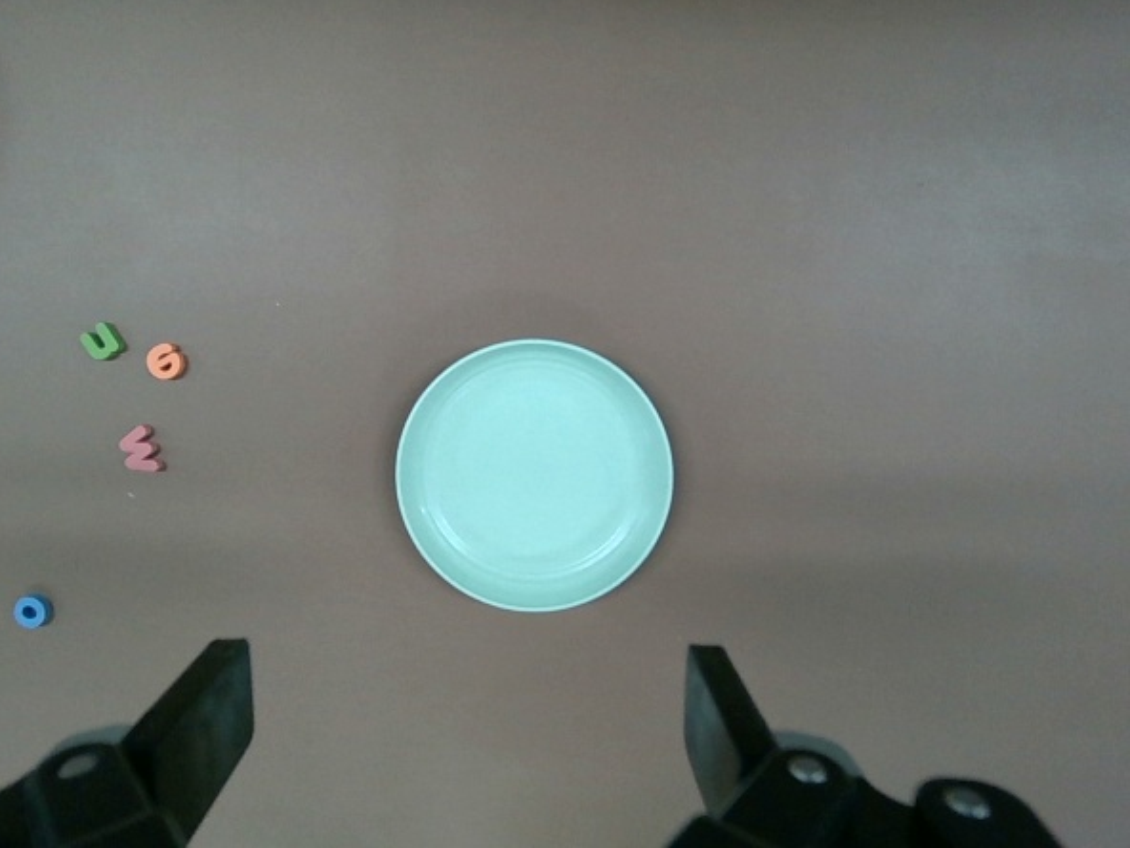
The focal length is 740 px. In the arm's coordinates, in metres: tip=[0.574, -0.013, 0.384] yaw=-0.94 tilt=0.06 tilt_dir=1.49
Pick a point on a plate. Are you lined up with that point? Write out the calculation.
Plate: pixel (533, 455)
Spot straight below the gripper: (527, 433)
Offset right in the picture ≈ 0.004 m
Offset up in the picture ≈ -0.017 m
Picture right, in the arm's axes = (cos(yaw), sin(yaw)) = (cos(-0.94), sin(-0.94)) = (0.590, -0.808)
Picture up, in the arm's axes = (-sin(yaw), cos(yaw)) = (0.808, 0.590)
Move = offset right * picture right + offset up * picture up = 0.004 * (0.590, -0.808) + (-0.017) * (0.808, 0.590) = (-0.011, -0.013) m
Target = tip + move = (0.574, -0.013) + (-0.011, -0.013) = (0.563, -0.026) m
Distance to move = sqrt((-0.011)^2 + (-0.013)^2) = 0.017 m
Lined up (within 0.02 m)? 0.017 < 0.02, so yes
